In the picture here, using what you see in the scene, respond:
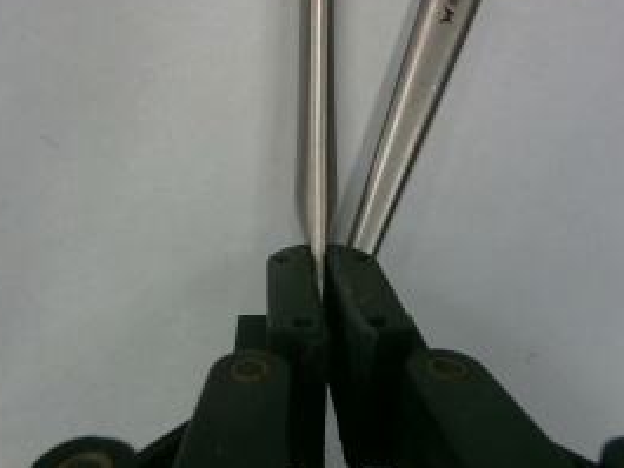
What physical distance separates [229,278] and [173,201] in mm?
22

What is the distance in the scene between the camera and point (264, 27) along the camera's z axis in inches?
4.59

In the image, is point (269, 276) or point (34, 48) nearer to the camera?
point (269, 276)

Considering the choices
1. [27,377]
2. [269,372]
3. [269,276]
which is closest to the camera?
[269,372]

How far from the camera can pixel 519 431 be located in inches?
2.29

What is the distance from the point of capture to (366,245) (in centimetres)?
11.9

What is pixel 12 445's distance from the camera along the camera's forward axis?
0.111m

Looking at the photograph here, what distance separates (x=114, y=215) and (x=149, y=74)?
33mm

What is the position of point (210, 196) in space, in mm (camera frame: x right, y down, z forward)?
(-23, -9, 115)

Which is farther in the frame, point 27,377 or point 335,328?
point 27,377

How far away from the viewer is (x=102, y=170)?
11.3 cm

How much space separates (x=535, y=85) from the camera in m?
0.122

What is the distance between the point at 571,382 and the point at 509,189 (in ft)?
0.157

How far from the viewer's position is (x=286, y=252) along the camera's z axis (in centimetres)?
10.5

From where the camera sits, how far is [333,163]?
0.387ft

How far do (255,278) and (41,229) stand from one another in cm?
5.0

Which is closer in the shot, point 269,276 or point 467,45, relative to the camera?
point 269,276

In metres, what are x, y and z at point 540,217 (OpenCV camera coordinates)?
(0.053, -0.004, 0.123)

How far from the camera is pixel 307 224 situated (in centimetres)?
11.7

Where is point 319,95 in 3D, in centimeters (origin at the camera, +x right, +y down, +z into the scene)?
(0.1, -3.1, 11.7)

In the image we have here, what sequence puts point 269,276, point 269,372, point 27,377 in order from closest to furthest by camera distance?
point 269,372, point 269,276, point 27,377

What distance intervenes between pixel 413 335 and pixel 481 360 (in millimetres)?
56
